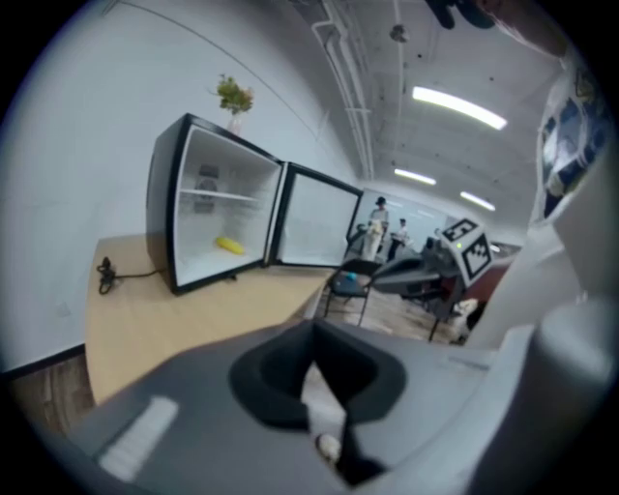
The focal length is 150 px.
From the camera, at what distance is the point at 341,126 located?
2.512m

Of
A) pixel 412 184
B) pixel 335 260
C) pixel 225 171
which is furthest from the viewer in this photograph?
pixel 412 184

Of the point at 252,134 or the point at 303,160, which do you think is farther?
the point at 303,160

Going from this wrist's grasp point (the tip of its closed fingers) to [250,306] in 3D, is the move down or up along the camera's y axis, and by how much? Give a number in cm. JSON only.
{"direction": "down", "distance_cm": 13.1}

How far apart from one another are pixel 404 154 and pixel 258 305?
5.599m

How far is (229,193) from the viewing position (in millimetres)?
594

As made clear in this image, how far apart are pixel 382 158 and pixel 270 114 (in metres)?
4.812

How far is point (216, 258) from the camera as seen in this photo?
1.695ft

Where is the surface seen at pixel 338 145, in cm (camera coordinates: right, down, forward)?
(60.1, -219.0, 271.2)

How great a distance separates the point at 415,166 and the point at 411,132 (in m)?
1.591

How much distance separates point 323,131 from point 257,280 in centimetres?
255.3

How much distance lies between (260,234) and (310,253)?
0.256m

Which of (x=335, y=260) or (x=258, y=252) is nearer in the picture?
(x=258, y=252)

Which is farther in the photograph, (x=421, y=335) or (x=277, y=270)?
(x=421, y=335)

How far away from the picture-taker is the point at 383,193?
4.666 meters

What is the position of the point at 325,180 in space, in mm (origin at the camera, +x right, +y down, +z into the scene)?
(65, -301, 612)

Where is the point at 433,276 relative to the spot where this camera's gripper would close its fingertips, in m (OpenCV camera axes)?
(0.168, -0.012, 0.061)

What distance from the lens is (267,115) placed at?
1.075 m

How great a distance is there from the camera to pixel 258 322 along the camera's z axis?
0.368 meters

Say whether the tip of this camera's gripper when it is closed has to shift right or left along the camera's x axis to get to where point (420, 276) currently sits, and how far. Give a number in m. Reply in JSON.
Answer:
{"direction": "right", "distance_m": 0.154}

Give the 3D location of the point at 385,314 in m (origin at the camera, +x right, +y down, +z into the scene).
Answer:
(1.026, 0.923, 1.779)

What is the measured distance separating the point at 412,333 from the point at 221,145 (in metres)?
2.368

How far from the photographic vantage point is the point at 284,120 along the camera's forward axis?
128.5cm

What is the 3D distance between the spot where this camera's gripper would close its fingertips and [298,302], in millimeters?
422

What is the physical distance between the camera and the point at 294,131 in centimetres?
147.4

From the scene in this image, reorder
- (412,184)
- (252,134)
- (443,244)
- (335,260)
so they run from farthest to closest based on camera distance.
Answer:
(412,184)
(252,134)
(335,260)
(443,244)

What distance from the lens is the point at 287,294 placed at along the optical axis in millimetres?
534
